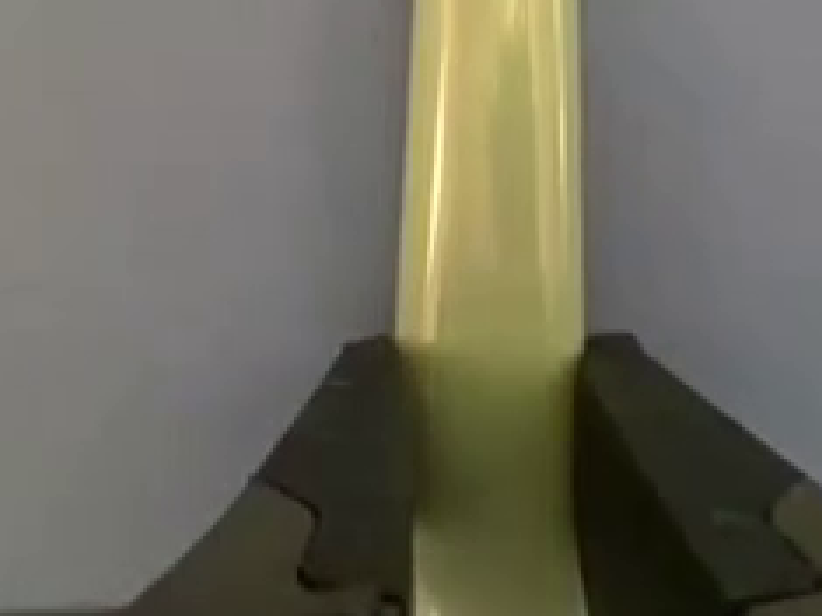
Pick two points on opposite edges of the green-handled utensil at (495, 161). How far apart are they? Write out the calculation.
Actual size ≈ 1.5 cm
Edges: (404, 163), (579, 161)
Size in the image = √((579 − 404)² + (163 − 161)²) = 175 px
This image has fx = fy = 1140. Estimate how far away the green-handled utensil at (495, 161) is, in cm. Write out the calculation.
Distance from the camera = focal length × actual size / size in the image = 1140 × 1.5 / 175 = 9.8 cm
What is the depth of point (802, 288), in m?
0.099
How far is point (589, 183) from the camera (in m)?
0.099
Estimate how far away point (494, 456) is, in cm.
9.4
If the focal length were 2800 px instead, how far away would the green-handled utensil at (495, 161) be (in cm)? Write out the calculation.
Distance from the camera = focal length × actual size / size in the image = 2800 × 1.5 / 175 = 24.0 cm
